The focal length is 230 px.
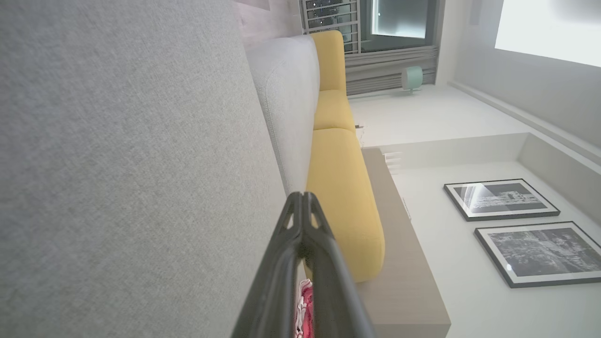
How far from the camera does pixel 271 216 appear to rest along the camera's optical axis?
392 millimetres

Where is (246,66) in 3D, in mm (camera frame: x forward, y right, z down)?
(372, -87, -183)

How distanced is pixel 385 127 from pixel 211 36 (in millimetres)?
2427

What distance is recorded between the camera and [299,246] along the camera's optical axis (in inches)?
2.97

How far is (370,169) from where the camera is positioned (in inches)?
71.47

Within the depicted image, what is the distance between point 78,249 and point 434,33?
4322mm

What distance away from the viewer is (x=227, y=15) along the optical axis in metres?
0.317

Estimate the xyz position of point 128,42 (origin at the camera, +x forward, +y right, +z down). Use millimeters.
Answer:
(150, -116, -92)

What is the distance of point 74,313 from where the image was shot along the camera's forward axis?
11.2 cm

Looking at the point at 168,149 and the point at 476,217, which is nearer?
the point at 168,149

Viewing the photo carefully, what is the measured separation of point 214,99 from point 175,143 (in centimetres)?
8.6

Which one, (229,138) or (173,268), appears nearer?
(173,268)

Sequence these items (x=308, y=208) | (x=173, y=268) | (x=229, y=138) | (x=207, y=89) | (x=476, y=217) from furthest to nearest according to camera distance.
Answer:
(x=476, y=217) > (x=229, y=138) > (x=207, y=89) > (x=173, y=268) > (x=308, y=208)

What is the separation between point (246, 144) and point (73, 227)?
222 mm

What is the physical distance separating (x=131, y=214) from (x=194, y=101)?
118 mm

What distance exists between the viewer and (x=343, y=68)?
2.734 m

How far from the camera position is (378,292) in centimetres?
96.3

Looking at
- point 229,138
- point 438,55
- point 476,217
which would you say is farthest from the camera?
point 438,55

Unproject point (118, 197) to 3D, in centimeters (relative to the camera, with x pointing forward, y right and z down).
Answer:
(13.7, -11.1, 1.2)

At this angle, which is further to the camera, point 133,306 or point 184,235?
point 184,235

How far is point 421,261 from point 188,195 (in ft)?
3.749

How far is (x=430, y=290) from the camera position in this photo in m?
0.930

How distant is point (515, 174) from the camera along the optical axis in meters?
1.875
